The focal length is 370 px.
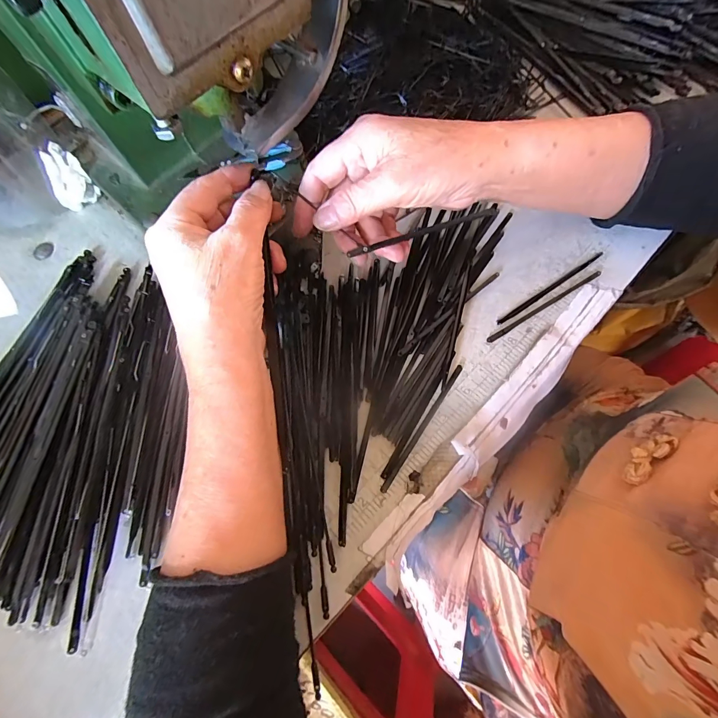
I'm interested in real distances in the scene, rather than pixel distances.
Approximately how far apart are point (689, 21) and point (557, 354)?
32.7cm

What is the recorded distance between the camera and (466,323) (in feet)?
0.900

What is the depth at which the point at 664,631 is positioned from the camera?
0.150 meters

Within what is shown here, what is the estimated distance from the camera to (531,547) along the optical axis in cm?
28.4

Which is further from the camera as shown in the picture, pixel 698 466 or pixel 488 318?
pixel 488 318

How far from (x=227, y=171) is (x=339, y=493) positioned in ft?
0.701

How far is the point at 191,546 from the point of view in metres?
0.162

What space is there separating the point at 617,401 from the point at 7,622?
0.472 m

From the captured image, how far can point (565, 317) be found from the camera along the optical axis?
10.63 inches

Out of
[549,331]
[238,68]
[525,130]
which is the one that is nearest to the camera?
[238,68]

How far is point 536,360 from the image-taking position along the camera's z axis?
257 millimetres

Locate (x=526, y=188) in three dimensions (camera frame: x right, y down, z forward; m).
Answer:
(0.107, -0.109, 0.239)

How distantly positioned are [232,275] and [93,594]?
21.3 centimetres

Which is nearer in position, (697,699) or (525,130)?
(697,699)

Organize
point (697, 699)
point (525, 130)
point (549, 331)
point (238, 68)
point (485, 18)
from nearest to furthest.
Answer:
point (697, 699), point (238, 68), point (525, 130), point (549, 331), point (485, 18)

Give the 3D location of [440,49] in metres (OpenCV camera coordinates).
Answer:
(0.073, -0.276, 0.333)

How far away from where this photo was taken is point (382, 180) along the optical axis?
0.711 feet

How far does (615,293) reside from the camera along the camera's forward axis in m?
0.272

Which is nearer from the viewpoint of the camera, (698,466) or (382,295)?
(698,466)

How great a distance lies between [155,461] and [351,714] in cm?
34.6

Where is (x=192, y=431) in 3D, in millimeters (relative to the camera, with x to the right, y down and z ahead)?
(-81, 35, 182)

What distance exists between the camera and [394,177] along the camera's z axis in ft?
0.703

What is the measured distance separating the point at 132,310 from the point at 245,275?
0.145m
